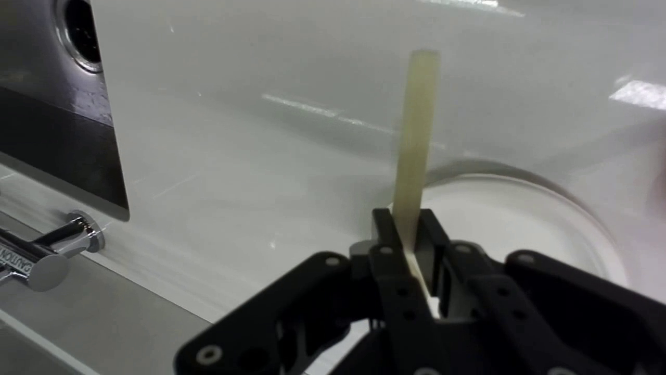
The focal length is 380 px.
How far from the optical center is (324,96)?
9.57 inches

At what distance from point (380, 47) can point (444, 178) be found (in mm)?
85

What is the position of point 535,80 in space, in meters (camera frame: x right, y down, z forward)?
(0.099, -0.054, 0.189)

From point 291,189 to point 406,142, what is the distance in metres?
0.150

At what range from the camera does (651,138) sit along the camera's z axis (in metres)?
0.180

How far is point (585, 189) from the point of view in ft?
0.659

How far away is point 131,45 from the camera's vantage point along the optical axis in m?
0.302

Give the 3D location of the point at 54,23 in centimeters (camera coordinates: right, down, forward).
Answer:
(-44.8, -26.6, 61.0)

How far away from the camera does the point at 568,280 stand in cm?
10.9

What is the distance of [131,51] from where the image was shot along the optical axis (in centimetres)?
30.5

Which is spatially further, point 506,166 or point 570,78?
point 506,166

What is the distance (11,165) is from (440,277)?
592mm

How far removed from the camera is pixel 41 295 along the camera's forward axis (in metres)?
0.434

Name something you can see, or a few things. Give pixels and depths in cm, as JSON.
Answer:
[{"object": "spoon", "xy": [418, 119], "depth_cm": 14.9}]

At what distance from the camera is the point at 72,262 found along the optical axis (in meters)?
0.483

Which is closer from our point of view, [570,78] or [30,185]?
[570,78]

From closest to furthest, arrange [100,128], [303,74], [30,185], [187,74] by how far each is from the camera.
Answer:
[303,74], [187,74], [30,185], [100,128]
